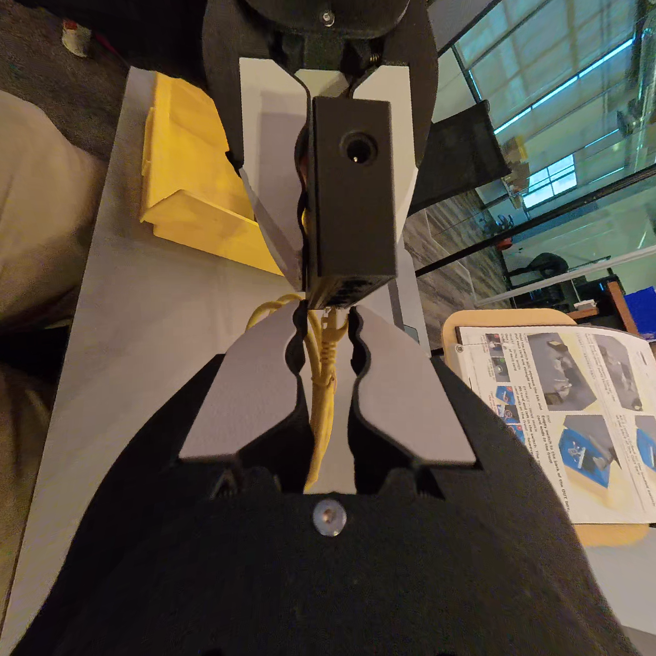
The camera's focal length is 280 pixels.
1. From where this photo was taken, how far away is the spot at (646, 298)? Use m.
1.255
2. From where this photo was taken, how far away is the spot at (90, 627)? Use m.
0.038
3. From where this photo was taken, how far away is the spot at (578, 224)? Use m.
4.919
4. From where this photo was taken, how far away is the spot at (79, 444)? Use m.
0.228
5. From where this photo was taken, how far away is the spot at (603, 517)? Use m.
0.369
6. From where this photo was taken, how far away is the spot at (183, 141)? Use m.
0.385
